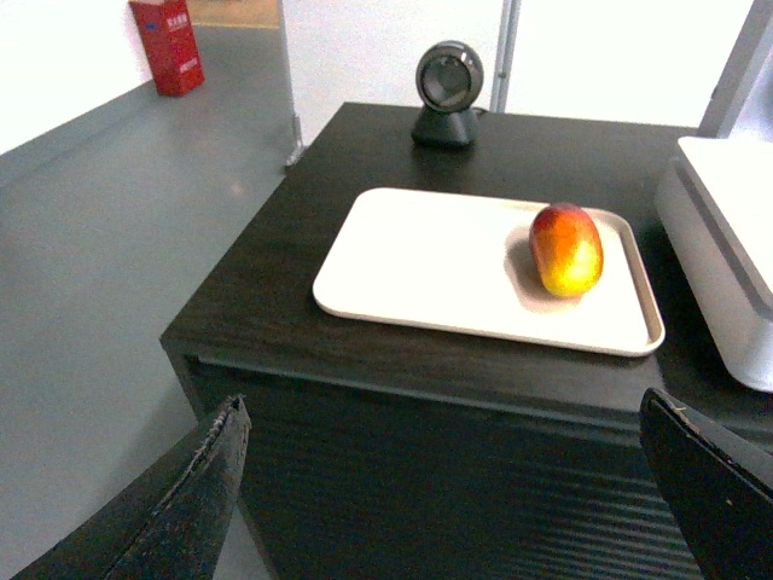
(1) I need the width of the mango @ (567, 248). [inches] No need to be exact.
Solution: 2 inches
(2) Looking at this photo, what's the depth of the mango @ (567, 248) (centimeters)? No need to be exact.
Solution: 42 centimeters
